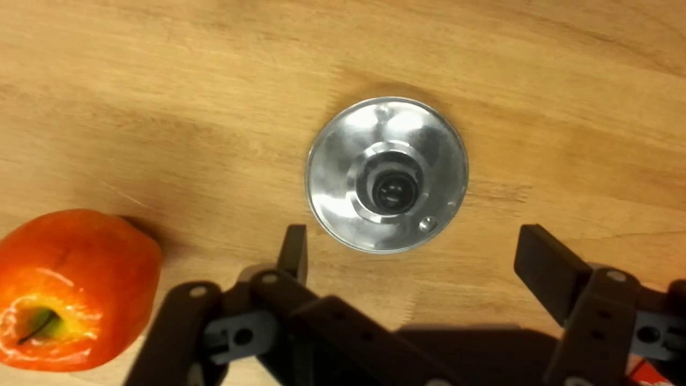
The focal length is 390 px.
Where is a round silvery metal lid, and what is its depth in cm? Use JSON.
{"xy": [387, 173], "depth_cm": 22.7}
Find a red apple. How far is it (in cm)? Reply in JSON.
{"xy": [79, 260], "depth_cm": 17.8}
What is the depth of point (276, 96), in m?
0.22
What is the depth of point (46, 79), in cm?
21.6
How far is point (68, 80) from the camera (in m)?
0.22
